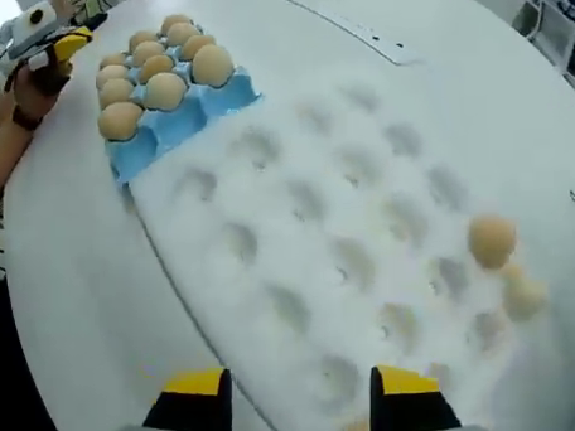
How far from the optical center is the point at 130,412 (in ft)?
0.487

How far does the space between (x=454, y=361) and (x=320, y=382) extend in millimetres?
93

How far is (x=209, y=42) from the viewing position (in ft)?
0.741

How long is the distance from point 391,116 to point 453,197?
0.086m

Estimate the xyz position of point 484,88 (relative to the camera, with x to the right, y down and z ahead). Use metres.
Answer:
(0.271, -0.191, 0.268)

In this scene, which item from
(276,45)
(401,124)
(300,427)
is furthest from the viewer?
(276,45)

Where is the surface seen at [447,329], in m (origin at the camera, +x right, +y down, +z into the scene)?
(0.106, 0.073, 0.141)

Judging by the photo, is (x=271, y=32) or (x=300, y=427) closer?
(x=300, y=427)

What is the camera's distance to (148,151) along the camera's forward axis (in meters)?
0.208

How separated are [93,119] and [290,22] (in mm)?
299

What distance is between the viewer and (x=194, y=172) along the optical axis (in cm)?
18.8

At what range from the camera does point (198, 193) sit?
18.2 cm

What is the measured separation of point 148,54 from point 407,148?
11.31 inches

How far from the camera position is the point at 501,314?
139 millimetres

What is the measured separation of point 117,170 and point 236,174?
0.117 m

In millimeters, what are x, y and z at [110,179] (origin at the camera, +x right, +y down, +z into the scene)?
(-181, -42, 227)

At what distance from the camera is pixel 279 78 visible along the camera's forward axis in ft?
0.860

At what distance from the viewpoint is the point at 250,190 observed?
0.593 feet

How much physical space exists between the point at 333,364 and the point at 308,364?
0.015m

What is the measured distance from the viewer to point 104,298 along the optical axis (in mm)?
185

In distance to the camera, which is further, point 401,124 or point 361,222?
point 401,124

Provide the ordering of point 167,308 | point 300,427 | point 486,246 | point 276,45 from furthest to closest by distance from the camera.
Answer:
point 276,45
point 167,308
point 486,246
point 300,427

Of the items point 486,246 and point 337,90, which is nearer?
point 486,246
